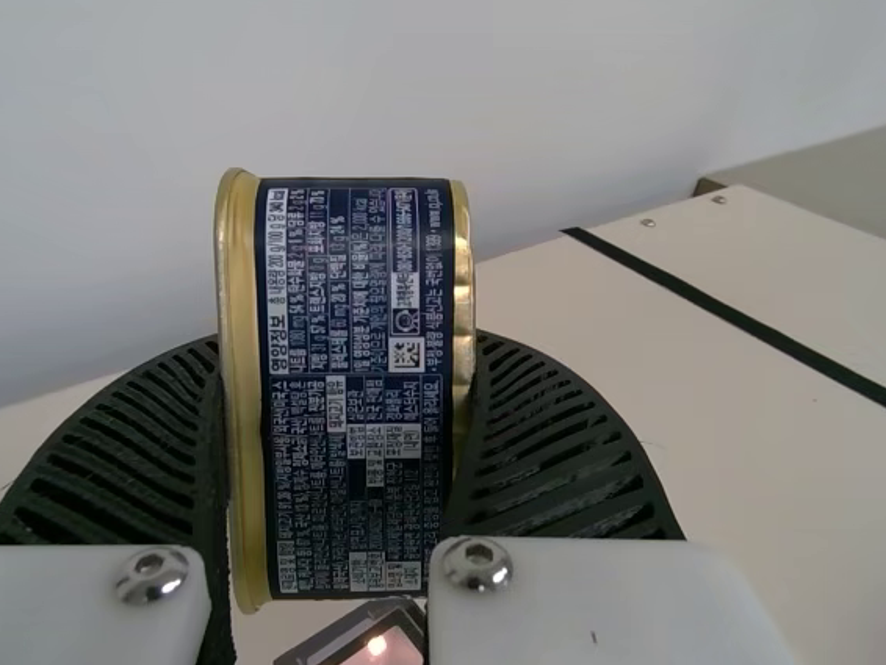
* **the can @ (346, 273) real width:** 4 cm.
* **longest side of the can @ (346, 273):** 8 cm.
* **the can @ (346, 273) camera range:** 11 cm.
